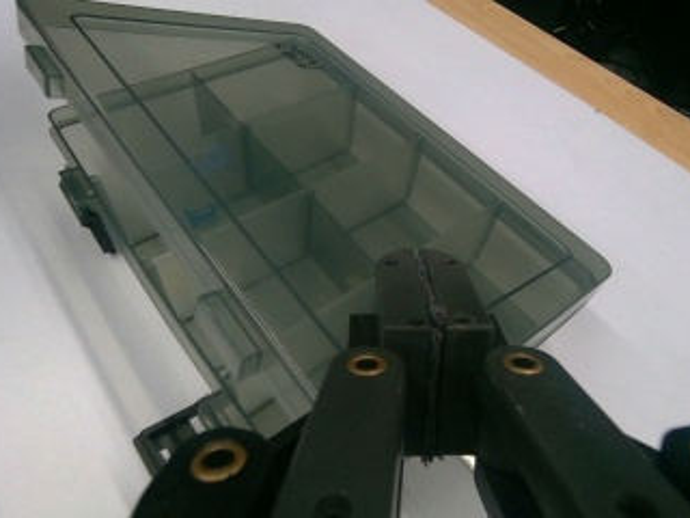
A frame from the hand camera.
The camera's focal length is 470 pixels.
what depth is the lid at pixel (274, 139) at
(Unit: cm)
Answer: 21.7
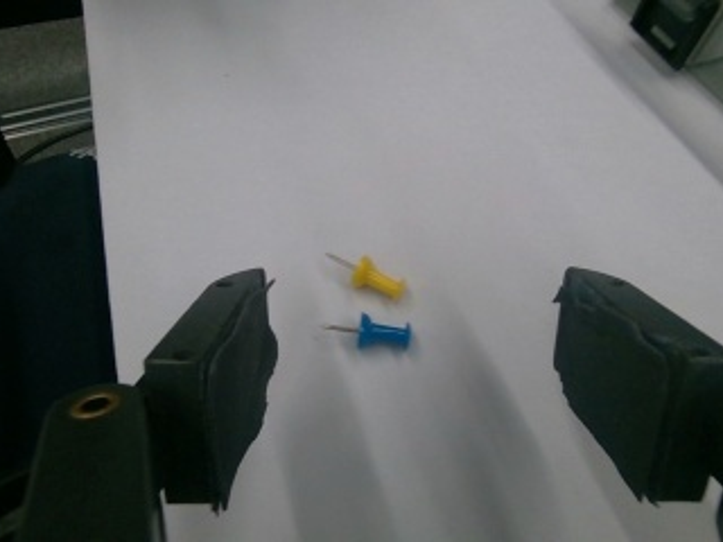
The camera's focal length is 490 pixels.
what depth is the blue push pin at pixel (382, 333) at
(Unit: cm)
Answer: 12.4
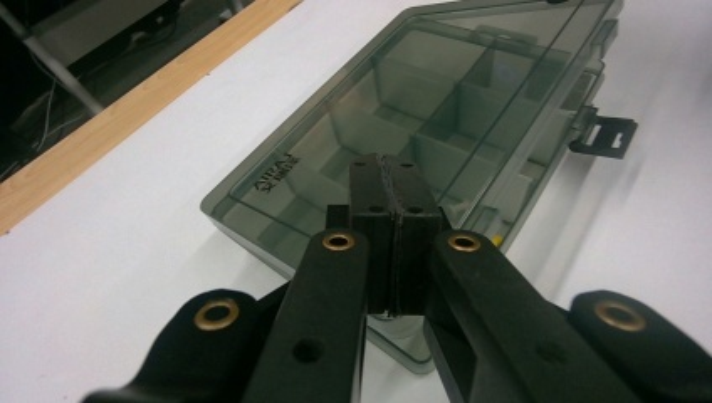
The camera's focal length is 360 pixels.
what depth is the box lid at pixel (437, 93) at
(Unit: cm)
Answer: 22.2
